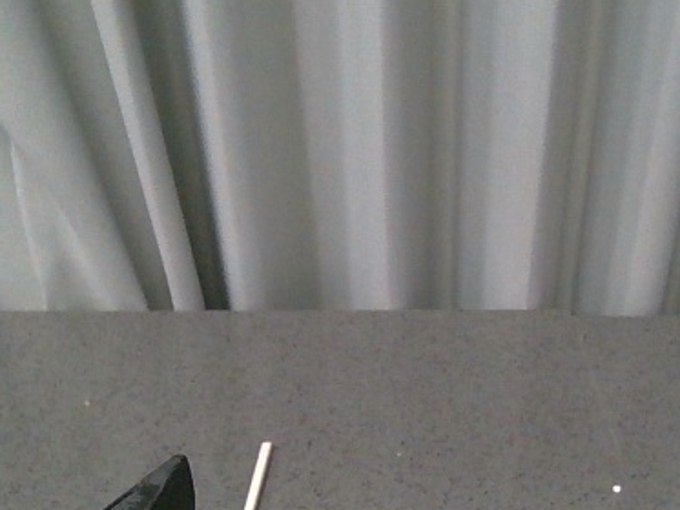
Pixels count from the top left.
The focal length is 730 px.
1. Distance between the surface at [449, 144] and the surface at [644, 317] please
Use mm. Roughly is fine. Write numbers in words.
two hundred forty-seven millimetres
2. I need to know which is nearer the camera, the surface at [547, 303] or the surface at [633, 4].
the surface at [633, 4]
3. Compute the norm of the vector from the surface at [383, 22] to the surface at [547, 303]. Use mm. Roughly is fine. Write numbers in words.
three hundred seventeen millimetres
4. How much deeper does the surface at [414, 319] sit in the image than the surface at [383, 22]? Use mm. Roughly is fine. Write numbers in words.
ninety-eight millimetres
